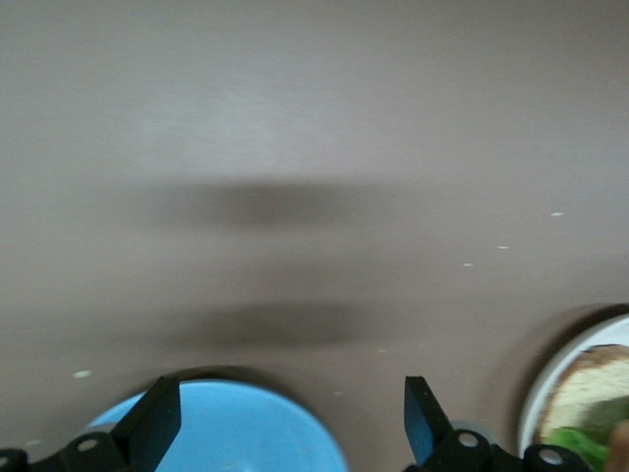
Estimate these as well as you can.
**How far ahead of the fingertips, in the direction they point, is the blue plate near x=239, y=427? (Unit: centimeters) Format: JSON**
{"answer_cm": 10.1}

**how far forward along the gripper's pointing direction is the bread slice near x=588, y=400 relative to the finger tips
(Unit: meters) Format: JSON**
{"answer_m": 0.119}

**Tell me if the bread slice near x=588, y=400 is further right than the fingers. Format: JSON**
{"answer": true}

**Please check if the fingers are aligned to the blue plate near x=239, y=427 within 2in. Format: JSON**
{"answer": false}

